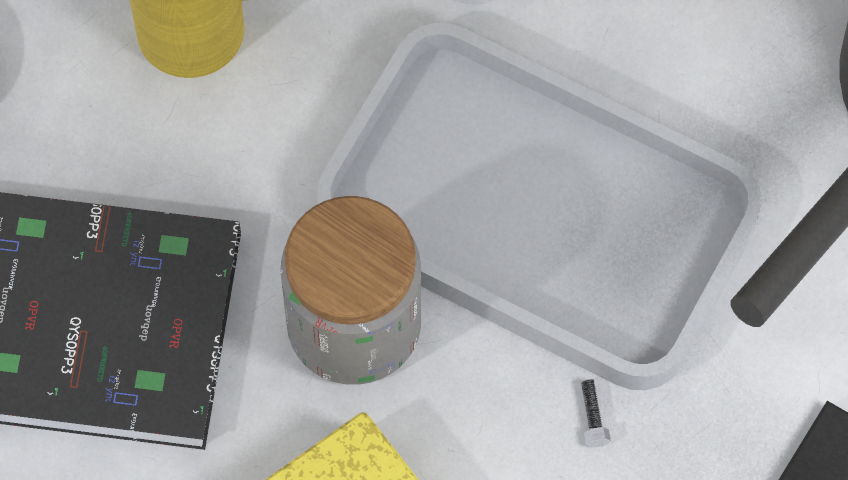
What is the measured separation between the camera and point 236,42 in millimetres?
1810

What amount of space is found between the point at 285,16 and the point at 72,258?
0.671ft

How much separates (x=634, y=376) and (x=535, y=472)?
7.8 cm

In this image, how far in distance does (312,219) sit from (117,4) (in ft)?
0.817

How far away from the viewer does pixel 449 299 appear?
1.761 metres

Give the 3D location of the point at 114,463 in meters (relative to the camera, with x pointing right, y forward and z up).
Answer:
(-0.176, 1.725, -0.127)

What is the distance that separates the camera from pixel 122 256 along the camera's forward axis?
175.1cm

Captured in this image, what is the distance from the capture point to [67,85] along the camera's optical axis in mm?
1813

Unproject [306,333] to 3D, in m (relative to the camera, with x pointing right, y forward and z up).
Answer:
(-0.065, 1.684, -0.052)

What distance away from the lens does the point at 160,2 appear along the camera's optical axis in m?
1.725

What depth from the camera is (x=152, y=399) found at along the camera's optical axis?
1.719 metres

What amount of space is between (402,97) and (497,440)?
221mm

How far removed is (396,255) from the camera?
165.4cm

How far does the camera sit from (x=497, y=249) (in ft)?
5.810
